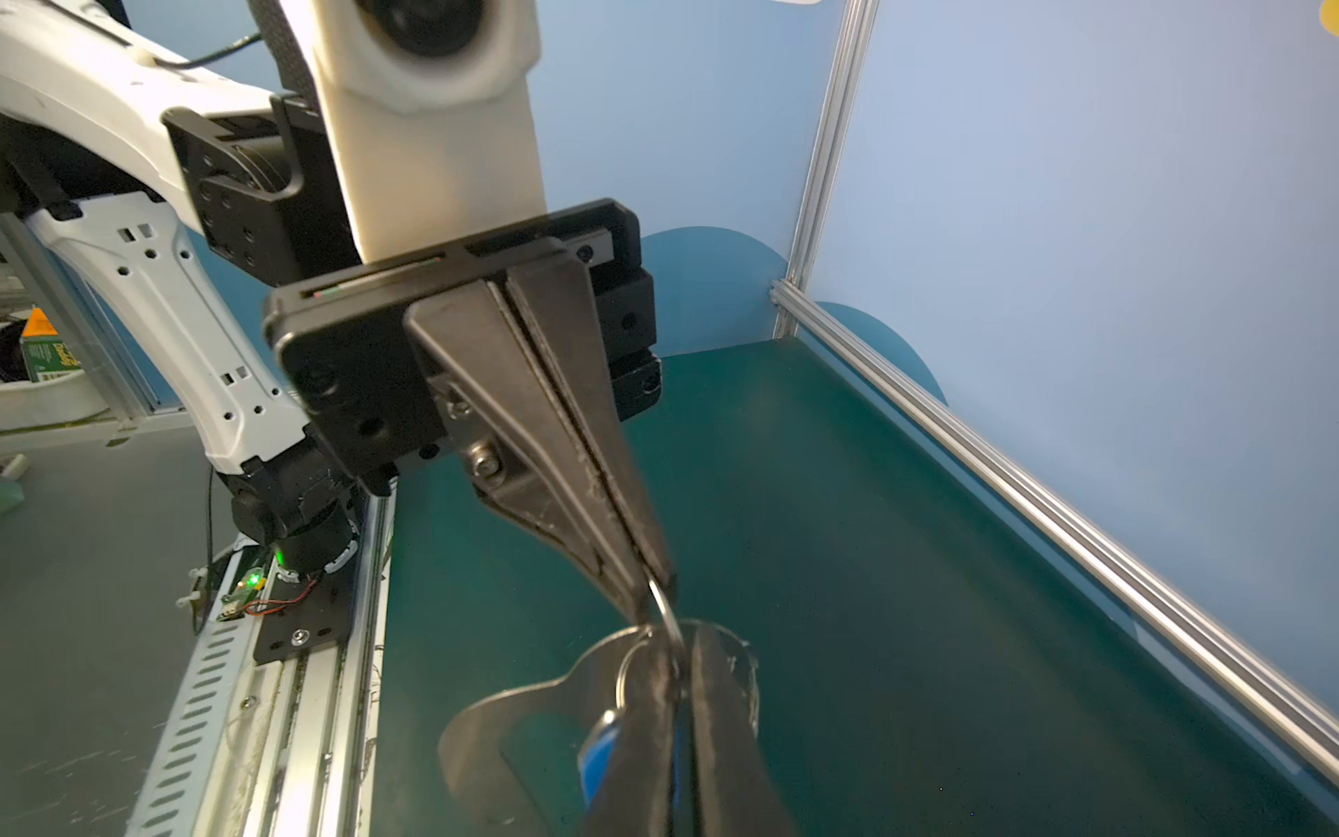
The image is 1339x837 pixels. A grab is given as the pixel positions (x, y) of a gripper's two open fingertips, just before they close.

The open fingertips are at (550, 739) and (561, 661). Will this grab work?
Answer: Yes

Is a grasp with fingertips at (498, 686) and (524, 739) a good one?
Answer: Yes

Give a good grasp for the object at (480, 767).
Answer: [[508, 677], [522, 753]]

